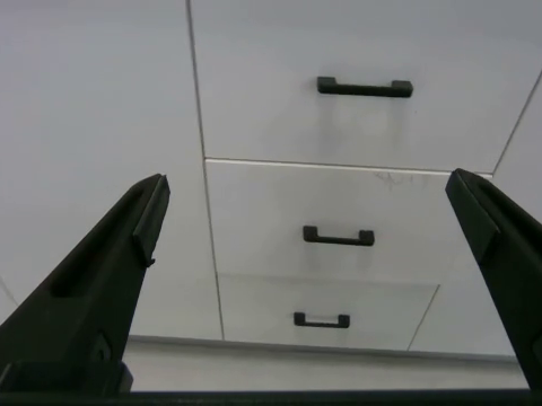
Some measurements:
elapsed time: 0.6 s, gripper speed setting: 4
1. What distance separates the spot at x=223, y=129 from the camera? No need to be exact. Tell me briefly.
About 43 cm from the camera.
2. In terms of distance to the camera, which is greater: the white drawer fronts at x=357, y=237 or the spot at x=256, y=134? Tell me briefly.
The white drawer fronts at x=357, y=237, I'd say.
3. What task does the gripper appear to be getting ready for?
Possibly opening a drawer
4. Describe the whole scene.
A dark gripper with two open fingers faces a set of plain white drawers stacked vertically. Each of the three drawers has a black bar handle, and flat white panels sit on either side. A pale strip runs along beneath the drawers.
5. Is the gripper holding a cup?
No, it's empty.
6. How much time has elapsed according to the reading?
0.6 s
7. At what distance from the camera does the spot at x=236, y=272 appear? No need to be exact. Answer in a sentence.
It's roughly 58 cm from the lens.
